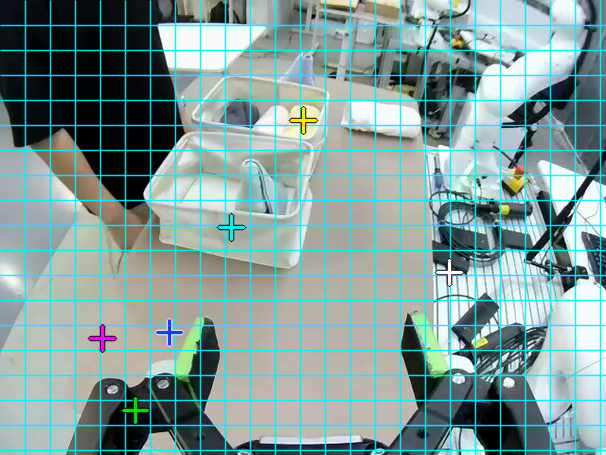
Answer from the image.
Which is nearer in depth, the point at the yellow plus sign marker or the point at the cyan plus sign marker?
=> The point at the cyan plus sign marker.
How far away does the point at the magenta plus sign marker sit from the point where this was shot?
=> Around 50.3 cm.
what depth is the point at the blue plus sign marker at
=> Around 53.0 cm.
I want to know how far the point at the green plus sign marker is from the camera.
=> Around 9.1 cm.
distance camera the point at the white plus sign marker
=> Around 83.2 cm.
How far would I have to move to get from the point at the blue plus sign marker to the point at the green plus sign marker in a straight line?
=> Around 48.3 cm.
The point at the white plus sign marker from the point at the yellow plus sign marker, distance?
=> Around 53.1 cm.
